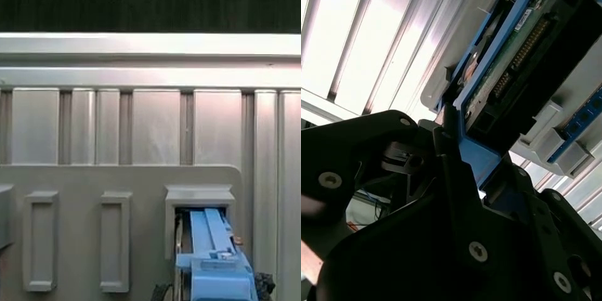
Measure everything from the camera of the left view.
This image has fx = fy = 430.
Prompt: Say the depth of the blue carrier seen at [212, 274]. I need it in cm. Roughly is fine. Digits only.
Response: 13

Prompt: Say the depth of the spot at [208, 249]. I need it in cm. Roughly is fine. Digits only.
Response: 17

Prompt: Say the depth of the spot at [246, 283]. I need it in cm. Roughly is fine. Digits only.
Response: 12

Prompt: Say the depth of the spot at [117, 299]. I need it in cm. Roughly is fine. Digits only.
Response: 28

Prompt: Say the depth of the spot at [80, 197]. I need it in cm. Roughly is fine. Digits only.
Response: 28

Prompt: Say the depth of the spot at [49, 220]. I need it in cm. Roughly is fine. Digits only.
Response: 27

